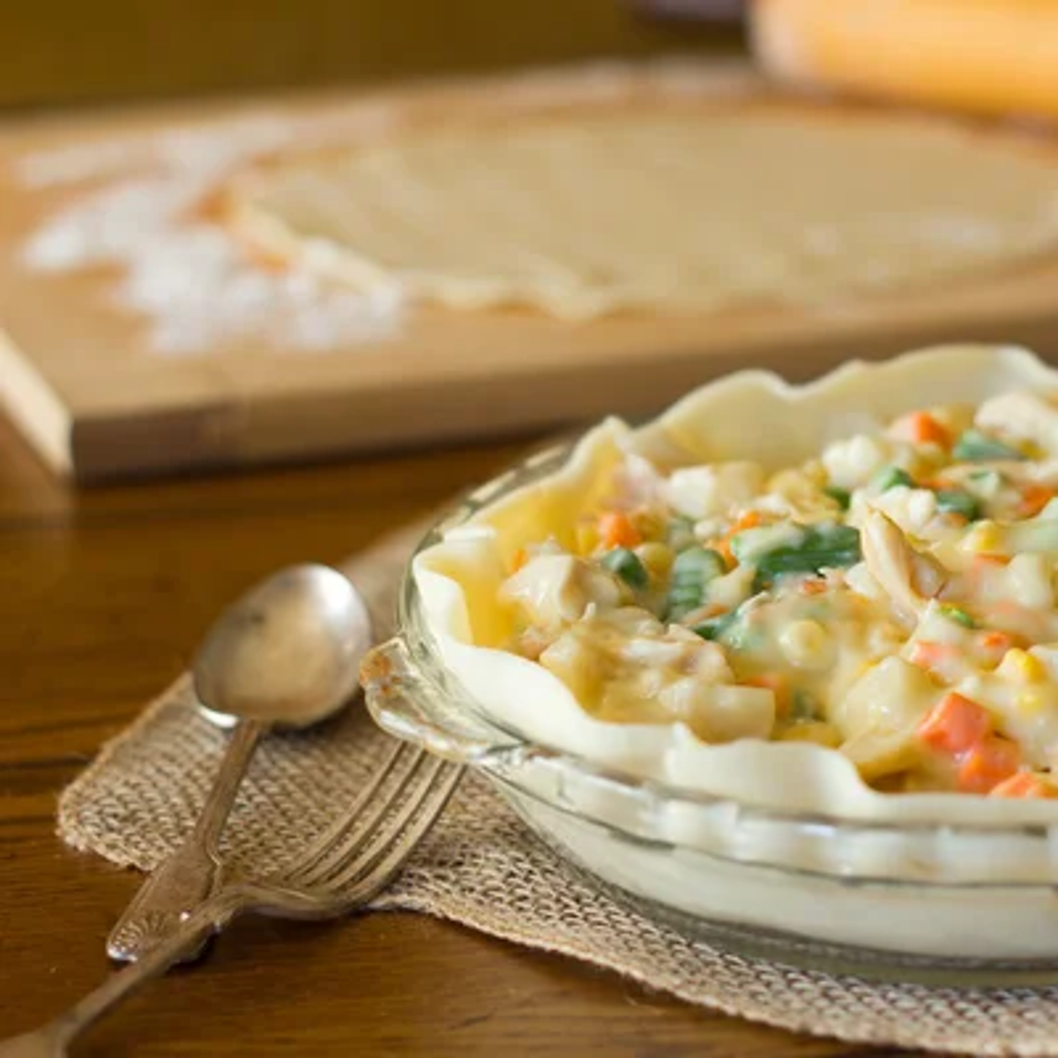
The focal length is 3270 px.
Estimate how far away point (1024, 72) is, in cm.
116.2
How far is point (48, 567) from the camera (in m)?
0.847
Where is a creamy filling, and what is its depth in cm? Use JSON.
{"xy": [1017, 607], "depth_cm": 65.3}
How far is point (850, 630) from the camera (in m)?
0.653
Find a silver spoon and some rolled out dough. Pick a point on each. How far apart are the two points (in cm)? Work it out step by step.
Silver spoon: at (255, 694), depth ≈ 73.4 cm
Rolled out dough: at (665, 210), depth ≈ 107.2 cm
Gap in the image plane ≈ 16.2 cm
Depth gap = 107.2 − 73.4 = 33.8 cm
Straight-line distance = √(gap in the image plane² + depth gap²) = √(16.2² + 33.8²) = 37.5 cm
